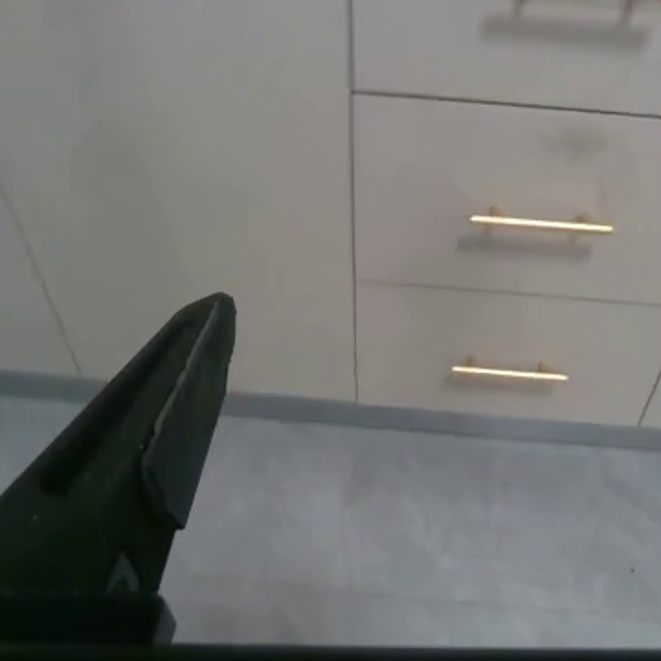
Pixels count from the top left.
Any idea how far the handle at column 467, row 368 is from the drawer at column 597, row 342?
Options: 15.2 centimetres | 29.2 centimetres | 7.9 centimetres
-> 15.2 centimetres
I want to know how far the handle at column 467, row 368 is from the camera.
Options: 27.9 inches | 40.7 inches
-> 27.9 inches
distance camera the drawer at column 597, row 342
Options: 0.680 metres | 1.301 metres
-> 0.680 metres
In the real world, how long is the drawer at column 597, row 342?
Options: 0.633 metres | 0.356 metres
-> 0.356 metres
